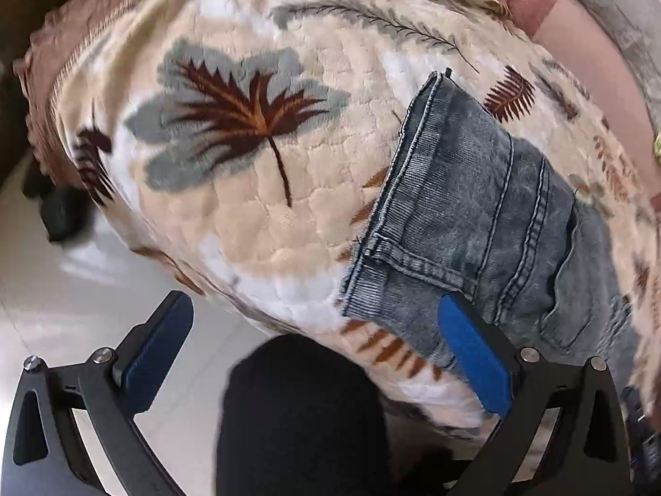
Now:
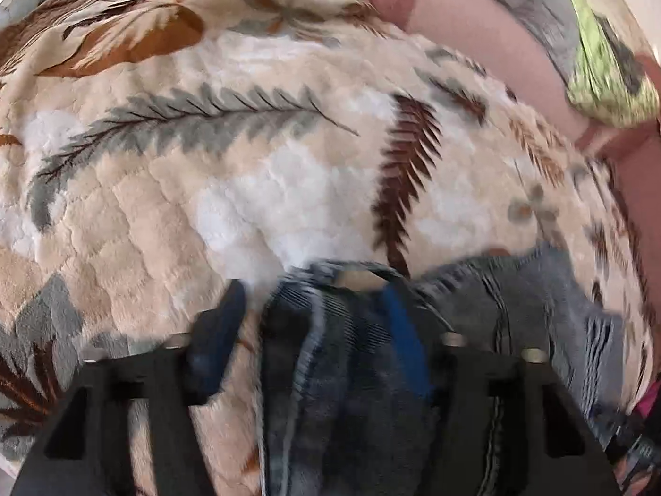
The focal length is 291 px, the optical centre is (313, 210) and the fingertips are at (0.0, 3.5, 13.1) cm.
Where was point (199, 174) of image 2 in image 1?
[387, 45]
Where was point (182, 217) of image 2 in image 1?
[375, 56]
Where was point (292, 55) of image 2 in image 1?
[446, 15]
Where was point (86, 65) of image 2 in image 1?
out of view
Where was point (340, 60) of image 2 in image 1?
[476, 30]
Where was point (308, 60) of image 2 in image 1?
[455, 21]
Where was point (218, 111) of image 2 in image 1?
[399, 25]
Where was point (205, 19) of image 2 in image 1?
out of view
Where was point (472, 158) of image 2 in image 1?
[553, 129]
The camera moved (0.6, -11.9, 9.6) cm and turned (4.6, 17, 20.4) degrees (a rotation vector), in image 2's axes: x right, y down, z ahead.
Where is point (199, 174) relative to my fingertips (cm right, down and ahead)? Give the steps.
In image 1: (387, 45)
Lens distortion: too large to triangulate
Depth by eye: about 15.4 cm
Right of the camera: about -6.4 cm
Down from the camera: about -2.1 cm
From the fingertips = (right, down, depth) - fingertips = (-6.4, -2.1, 15.4) - (0.0, 3.5, 13.1) = (-6.4, -5.6, 2.3) cm
Between the fingers? no
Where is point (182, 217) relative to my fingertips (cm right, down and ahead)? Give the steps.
In image 1: (375, 56)
Lens distortion: too large to triangulate
Depth by eye: about 13.8 cm
Right of the camera: about -6.7 cm
Down from the camera: about 0.3 cm
From the fingertips = (right, down, depth) - fingertips = (-6.7, 0.3, 13.8) - (0.0, 3.5, 13.1) = (-6.7, -3.2, 0.7) cm
Between the fingers? no
